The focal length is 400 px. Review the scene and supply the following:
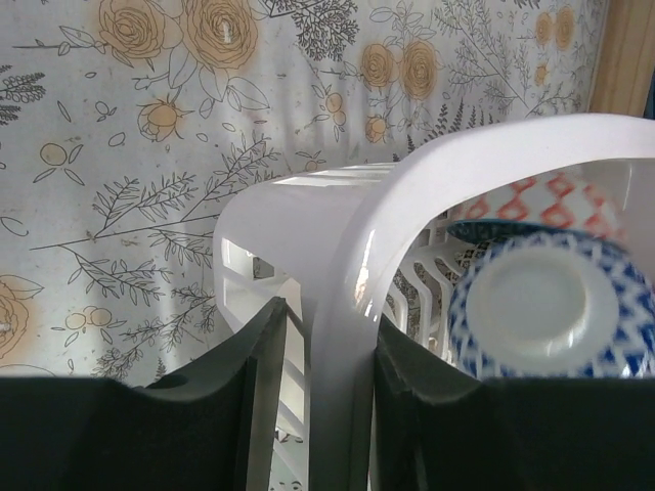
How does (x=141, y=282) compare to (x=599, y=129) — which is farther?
(x=141, y=282)

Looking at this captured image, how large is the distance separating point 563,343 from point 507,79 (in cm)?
25.4

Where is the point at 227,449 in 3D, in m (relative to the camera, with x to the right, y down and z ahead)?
(-0.016, 0.032, 0.062)

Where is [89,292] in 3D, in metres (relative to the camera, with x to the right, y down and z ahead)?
(-0.114, 0.020, 0.187)

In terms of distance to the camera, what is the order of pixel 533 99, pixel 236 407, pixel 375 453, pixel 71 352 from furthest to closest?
1. pixel 533 99
2. pixel 71 352
3. pixel 375 453
4. pixel 236 407

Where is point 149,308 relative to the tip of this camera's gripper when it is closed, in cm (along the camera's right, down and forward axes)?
(-9.0, 1.2, 5.6)

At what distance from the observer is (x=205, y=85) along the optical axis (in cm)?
19.8

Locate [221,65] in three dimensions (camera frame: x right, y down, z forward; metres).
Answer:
(-0.055, -0.092, 0.201)

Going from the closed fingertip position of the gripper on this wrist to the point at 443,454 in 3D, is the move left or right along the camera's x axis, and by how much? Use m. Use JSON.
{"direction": "right", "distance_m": 0.018}

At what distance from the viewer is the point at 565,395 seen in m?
0.034

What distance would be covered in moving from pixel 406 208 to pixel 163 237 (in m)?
0.144

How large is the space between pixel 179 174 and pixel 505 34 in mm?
295

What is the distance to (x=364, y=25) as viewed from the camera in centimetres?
24.7

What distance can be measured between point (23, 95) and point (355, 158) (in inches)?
6.90

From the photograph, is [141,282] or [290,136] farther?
[290,136]

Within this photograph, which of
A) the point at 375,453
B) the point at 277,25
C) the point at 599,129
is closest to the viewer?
the point at 375,453

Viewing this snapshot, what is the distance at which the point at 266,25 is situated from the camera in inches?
8.29

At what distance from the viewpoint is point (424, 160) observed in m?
0.104

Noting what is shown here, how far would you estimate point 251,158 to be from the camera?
0.221 metres

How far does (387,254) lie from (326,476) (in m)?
0.062

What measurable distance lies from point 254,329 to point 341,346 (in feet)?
0.077

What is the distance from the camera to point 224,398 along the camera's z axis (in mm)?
61

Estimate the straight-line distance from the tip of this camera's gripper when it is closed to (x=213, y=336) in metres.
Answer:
0.109

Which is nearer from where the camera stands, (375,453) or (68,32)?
(375,453)

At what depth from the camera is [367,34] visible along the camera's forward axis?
250mm

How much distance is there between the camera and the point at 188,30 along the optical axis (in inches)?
7.42

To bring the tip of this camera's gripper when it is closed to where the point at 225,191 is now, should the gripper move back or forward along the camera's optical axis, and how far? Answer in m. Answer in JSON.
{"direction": "forward", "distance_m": 0.067}
